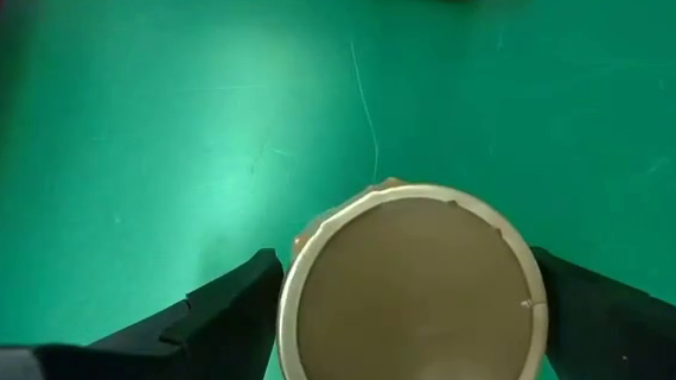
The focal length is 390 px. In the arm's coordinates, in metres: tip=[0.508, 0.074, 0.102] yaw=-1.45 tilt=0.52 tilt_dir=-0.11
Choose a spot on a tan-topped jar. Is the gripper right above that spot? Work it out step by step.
Tan-topped jar: at (413, 298)
Spot straight below the gripper: (401, 269)
Offset right in the picture ~ -0.001 m
Offset up in the picture ~ -0.007 m
Picture right, in the arm's axes = (cos(yaw), sin(yaw)) = (cos(-1.45), sin(-1.45)) = (0.121, -0.993)
Picture up, in the arm's axes = (-sin(yaw), cos(yaw)) = (0.993, 0.121)
Move = offset right * picture right + offset up * picture up = -0.001 * (0.121, -0.993) + (-0.007) * (0.993, 0.121) = (-0.007, 0.000) m
New position = tip + move = (0.508, 0.074) + (-0.007, 0.000) = (0.501, 0.074) m
Distance to move = sqrt((-0.007)**2 + 0.000**2) = 0.007 m
Lined up (within 0.02 m)? 0.007 < 0.02, so yes
